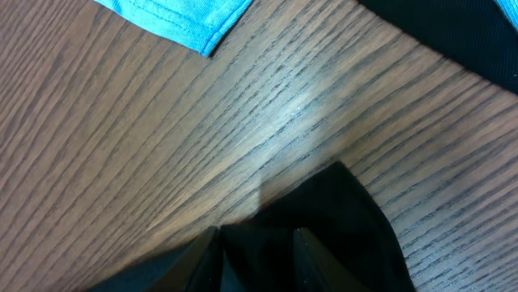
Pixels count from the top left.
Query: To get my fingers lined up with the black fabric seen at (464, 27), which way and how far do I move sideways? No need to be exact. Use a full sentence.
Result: Seen from the wrist camera, the black fabric seen at (464, 27) is offset from the fingertips by 8 cm to the right.
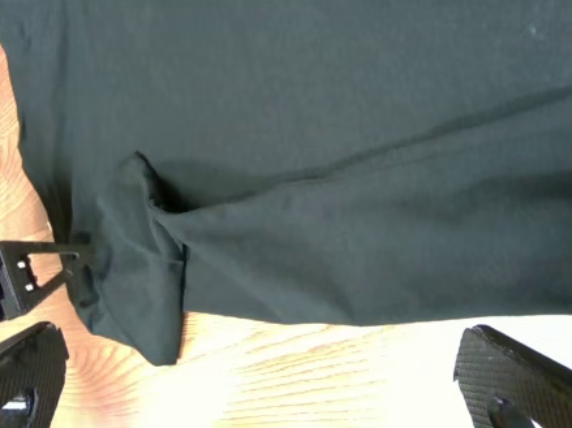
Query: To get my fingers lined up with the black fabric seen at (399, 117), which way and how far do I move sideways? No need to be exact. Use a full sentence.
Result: Seen from the wrist camera, the black fabric seen at (399, 117) is offset from the fingertips by 8 cm to the right.
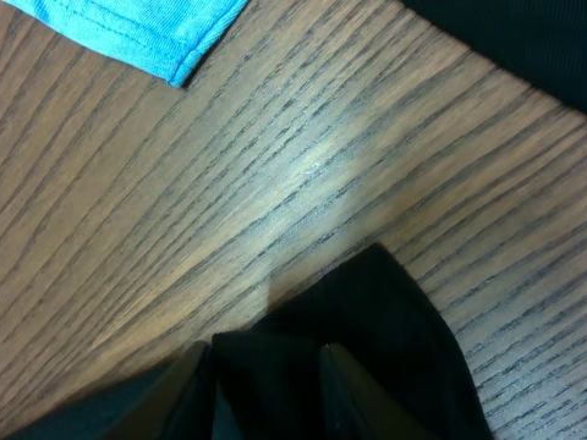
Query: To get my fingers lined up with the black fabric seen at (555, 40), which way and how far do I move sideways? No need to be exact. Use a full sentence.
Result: Seen from the wrist camera, the black fabric seen at (555, 40) is offset from the fingertips by 8 cm to the right.
